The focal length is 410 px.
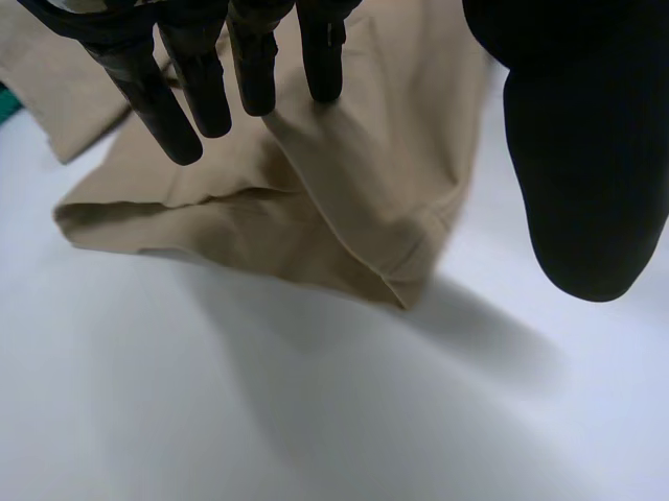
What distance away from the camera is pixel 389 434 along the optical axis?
0.458ft

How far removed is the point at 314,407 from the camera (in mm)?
150

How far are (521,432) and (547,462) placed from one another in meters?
0.011

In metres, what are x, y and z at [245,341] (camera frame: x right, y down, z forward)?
(-0.037, 0.036, 0.169)

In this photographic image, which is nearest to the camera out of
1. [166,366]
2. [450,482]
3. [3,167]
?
[450,482]

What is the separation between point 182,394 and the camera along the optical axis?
0.164 meters

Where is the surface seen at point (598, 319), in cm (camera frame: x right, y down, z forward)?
(9.3, 2.3, 14.3)

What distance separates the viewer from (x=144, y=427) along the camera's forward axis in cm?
16.0

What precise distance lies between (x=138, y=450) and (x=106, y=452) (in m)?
0.014

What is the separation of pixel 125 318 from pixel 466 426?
152mm

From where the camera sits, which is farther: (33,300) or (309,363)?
(33,300)

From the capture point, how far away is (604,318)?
143 millimetres

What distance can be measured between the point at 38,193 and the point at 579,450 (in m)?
0.306

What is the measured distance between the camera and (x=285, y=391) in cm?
15.5

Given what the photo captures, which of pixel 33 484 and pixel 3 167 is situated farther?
pixel 3 167

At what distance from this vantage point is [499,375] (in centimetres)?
14.1

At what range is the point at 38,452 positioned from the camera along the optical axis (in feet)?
0.538

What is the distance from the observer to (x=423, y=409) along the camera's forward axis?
14.1cm

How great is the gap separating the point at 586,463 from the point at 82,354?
0.200m

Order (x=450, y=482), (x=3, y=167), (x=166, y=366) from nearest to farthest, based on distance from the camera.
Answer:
(x=450, y=482) < (x=166, y=366) < (x=3, y=167)

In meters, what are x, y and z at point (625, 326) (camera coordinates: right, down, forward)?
(0.100, 0.025, 0.141)

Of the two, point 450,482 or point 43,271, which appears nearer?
point 450,482

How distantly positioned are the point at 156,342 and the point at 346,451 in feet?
0.311
